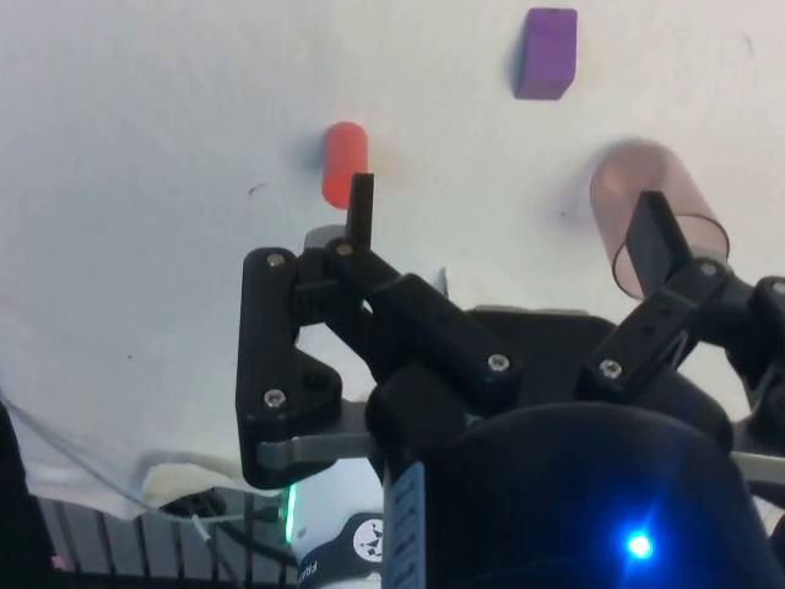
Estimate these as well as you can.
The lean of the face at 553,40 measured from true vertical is 46°.
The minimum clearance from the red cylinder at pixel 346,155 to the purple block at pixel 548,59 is 9.9 cm.
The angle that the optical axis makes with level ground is 49°.
